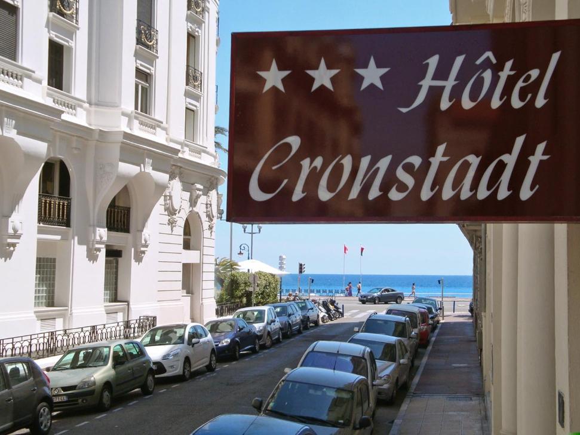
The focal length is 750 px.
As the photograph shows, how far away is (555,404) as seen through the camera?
6236mm

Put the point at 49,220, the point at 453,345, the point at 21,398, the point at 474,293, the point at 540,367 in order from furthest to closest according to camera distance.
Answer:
the point at 474,293
the point at 453,345
the point at 49,220
the point at 21,398
the point at 540,367

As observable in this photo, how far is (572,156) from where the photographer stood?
4.78 metres

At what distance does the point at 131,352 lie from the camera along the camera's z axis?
18374mm

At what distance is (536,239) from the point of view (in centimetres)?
665

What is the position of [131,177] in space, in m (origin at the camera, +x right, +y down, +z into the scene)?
(-6.26, -1.59, 29.71)

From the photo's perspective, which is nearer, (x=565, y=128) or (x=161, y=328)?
(x=565, y=128)

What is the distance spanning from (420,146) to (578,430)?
2.13 m

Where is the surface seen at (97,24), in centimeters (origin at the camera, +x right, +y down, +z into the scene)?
(-738, -741, 2881)

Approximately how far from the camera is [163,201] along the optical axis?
33632 mm

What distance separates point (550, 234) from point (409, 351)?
17254 mm

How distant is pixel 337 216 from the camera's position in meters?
5.10

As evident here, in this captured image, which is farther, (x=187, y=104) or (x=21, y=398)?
(x=187, y=104)

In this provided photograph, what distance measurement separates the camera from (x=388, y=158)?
201 inches

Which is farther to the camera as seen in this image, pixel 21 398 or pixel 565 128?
pixel 21 398

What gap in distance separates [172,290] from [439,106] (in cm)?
3051

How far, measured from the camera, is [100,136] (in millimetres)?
28313

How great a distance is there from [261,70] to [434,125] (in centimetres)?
126

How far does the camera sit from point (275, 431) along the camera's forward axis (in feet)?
29.0

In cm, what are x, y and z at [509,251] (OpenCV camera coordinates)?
(287, 44, 986)

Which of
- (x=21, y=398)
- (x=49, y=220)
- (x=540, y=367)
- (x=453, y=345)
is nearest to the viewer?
(x=540, y=367)

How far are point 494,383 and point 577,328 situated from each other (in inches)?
290

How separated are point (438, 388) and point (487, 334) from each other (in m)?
2.60
